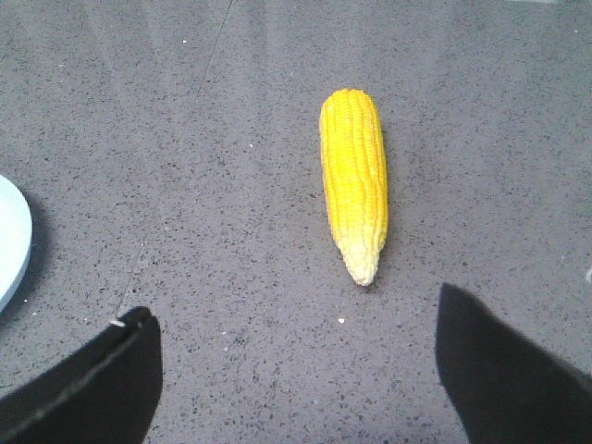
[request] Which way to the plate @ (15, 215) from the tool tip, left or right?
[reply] left
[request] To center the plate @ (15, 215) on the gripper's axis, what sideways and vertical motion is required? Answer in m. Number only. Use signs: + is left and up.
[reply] (0.206, -0.049)
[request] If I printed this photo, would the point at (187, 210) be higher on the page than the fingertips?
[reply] yes
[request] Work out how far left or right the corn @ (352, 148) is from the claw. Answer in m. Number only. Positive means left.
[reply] -0.040
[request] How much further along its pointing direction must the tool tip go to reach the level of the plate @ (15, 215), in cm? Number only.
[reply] 21.2
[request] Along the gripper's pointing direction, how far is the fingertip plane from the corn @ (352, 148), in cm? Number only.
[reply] 23.9
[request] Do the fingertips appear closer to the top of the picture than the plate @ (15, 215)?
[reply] no
